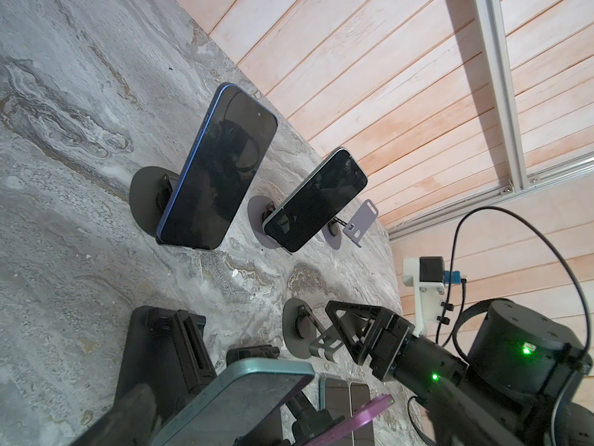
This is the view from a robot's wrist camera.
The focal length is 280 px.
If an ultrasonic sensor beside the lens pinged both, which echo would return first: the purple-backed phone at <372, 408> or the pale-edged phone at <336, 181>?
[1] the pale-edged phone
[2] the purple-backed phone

2

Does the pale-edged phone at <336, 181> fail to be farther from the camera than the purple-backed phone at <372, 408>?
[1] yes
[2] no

2

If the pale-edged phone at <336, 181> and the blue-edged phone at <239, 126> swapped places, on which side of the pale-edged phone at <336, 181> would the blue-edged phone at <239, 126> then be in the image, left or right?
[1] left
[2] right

2

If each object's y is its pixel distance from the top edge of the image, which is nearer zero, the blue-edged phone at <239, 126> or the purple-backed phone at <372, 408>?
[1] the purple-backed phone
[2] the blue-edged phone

2

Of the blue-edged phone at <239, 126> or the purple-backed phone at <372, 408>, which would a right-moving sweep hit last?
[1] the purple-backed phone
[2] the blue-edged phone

1

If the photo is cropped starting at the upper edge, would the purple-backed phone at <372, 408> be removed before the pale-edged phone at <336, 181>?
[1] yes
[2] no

2

